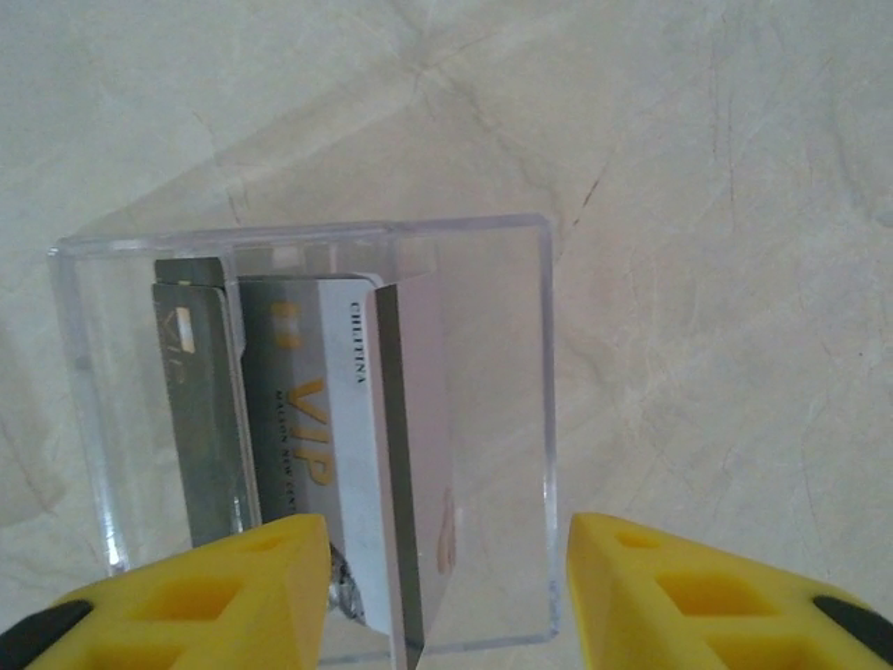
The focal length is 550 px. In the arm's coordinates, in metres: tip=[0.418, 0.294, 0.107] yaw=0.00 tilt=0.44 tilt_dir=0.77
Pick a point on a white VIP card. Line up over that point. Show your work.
White VIP card: at (323, 419)
Going straight down, the gripper lands at: (400, 469)
Error right in the picture ≈ -0.016 m
Error up in the picture ≈ 0.011 m
Picture right, in the arm's axes = (cos(yaw), sin(yaw)) = (cos(0.00), sin(0.00)) = (1.000, 0.000)
Picture up, in the arm's axes = (-sin(yaw), cos(yaw)) = (0.000, 1.000)
Move = error right × picture right + error up × picture up = -0.016 × (1.000, 0.000) + 0.011 × (0.000, 1.000) = (-0.016, 0.011) m
Goal = tip + move = (0.418, 0.294) + (-0.016, 0.011) = (0.402, 0.305) m
Length of the move = √((-0.016)² + 0.011²) = 0.019 m
Lined up already (within 0.02 m)? 0.019 < 0.02, so yes
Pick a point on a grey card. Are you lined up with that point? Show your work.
Grey card: at (196, 419)
Going straight down, the gripper lands at: (400, 469)
Error right in the picture ≈ -0.046 m
Error up in the picture ≈ 0.007 m
Picture right, in the arm's axes = (cos(yaw), sin(yaw)) = (cos(0.00), sin(0.00)) = (1.000, 0.000)
Picture up, in the arm's axes = (-sin(yaw), cos(yaw)) = (0.000, 1.000)
Move = error right × picture right + error up × picture up = -0.046 × (1.000, 0.000) + 0.007 × (0.000, 1.000) = (-0.046, 0.007) m
Goal = tip + move = (0.418, 0.294) + (-0.046, 0.007) = (0.372, 0.301) m
Length of the move = √((-0.046)² + 0.007²) = 0.047 m
Lined up (within 0.02 m)? 0.047 ≥ 0.02, so no
